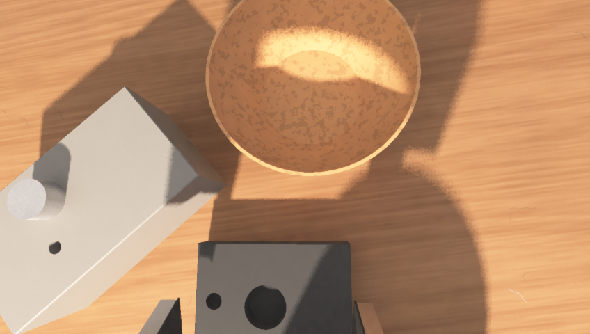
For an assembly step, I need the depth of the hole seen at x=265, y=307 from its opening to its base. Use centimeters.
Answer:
Approximately 1cm.
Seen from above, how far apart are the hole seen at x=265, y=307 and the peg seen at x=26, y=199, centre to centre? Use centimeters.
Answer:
Approximately 10cm.
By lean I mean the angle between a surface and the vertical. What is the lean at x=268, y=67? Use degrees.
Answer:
Approximately 44 deg.
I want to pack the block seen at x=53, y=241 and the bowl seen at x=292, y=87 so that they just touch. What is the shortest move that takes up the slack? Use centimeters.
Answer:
Approximately 2cm.
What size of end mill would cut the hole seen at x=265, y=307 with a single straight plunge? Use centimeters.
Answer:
Approximately 2cm.
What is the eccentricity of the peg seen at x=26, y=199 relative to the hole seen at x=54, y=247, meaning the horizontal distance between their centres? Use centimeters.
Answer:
Approximately 2cm.
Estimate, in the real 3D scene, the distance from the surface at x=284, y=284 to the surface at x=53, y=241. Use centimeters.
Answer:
Approximately 10cm.
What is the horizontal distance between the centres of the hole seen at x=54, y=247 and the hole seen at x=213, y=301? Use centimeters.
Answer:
Approximately 7cm.
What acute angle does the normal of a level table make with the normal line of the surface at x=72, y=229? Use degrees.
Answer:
Approximately 0 deg.
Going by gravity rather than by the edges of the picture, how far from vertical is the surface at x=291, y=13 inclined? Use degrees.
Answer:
Approximately 33 deg.
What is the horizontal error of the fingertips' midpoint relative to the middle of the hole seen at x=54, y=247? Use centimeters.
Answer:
Approximately 9cm.
